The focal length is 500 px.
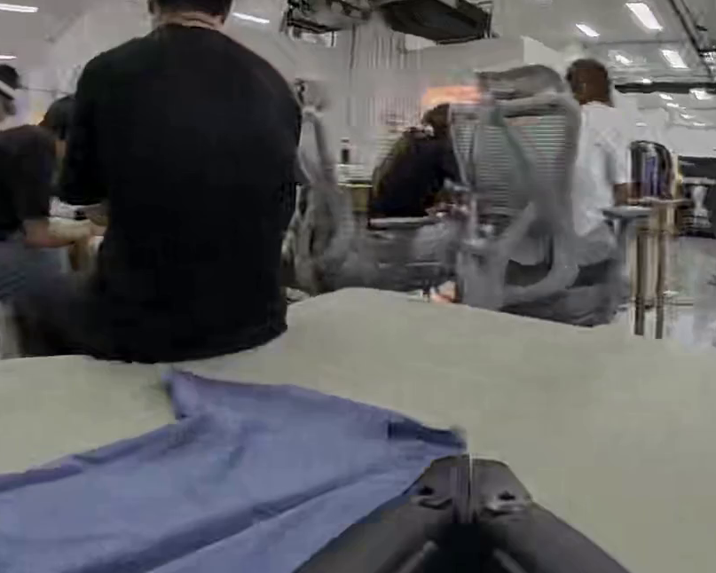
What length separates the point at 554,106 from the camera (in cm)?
117.3

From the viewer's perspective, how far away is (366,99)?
7699mm

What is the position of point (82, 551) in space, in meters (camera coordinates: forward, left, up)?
(0.348, 0.236, -0.214)

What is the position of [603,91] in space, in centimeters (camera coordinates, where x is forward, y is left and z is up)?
(145.2, -80.0, 65.2)

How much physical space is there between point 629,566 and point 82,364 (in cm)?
82.7

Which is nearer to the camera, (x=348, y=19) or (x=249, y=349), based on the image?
(x=249, y=349)

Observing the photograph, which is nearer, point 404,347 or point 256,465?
point 256,465

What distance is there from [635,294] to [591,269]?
0.586 m

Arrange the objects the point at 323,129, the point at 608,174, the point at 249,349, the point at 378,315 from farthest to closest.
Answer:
the point at 323,129, the point at 608,174, the point at 378,315, the point at 249,349

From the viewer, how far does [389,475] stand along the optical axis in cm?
48.6

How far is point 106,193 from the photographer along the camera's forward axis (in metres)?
0.814

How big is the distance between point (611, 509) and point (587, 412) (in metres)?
0.223

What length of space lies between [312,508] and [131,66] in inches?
28.86

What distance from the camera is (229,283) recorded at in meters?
0.889

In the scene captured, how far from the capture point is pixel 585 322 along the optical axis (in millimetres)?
1318

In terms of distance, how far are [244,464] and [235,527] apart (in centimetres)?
11.9

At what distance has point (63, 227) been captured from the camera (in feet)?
4.951

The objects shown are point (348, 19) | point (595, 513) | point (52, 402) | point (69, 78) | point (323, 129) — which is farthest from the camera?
point (348, 19)

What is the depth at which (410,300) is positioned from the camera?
1.256 metres

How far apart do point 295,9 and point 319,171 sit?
666.4 cm

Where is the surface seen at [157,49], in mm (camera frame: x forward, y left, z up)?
(774, 363, 388)

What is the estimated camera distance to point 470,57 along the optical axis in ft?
22.880

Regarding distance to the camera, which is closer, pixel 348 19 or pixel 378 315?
pixel 378 315
